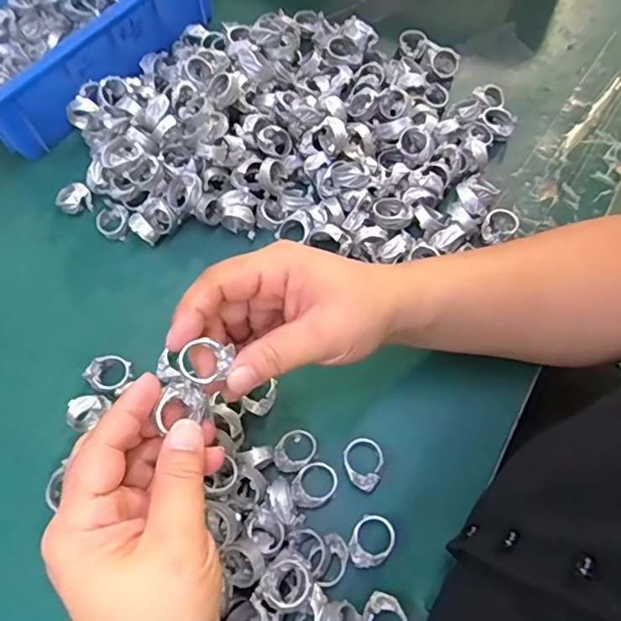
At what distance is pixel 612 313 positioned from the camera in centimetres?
31.7

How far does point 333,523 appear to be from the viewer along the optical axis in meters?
0.328

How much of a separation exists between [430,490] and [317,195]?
0.226 meters

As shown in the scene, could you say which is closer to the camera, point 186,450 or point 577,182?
point 186,450

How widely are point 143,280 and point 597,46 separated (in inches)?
17.83

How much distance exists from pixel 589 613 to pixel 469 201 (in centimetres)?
27.2

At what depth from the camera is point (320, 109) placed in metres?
0.414

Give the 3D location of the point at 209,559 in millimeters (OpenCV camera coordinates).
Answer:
(-41, 100, 215)

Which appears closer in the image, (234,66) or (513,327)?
(513,327)

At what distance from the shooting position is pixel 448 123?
0.419m

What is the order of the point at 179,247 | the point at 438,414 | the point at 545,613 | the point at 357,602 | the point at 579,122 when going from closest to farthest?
the point at 545,613
the point at 357,602
the point at 438,414
the point at 179,247
the point at 579,122

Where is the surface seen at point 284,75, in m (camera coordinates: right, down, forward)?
(-0.021, -0.192, 0.435)

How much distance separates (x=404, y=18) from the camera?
20.11 inches

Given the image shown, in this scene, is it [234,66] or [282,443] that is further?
[234,66]

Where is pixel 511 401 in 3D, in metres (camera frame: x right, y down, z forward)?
(0.133, 0.060, 0.354)

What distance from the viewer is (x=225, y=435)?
0.320 meters

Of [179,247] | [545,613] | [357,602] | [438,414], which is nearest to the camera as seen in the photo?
[545,613]

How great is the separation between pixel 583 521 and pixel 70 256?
37.3 centimetres

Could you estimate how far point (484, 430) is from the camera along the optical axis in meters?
0.349

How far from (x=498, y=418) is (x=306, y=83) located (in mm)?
298

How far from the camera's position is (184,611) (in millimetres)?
204

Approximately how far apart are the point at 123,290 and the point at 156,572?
238 millimetres

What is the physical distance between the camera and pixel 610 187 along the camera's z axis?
0.423 m
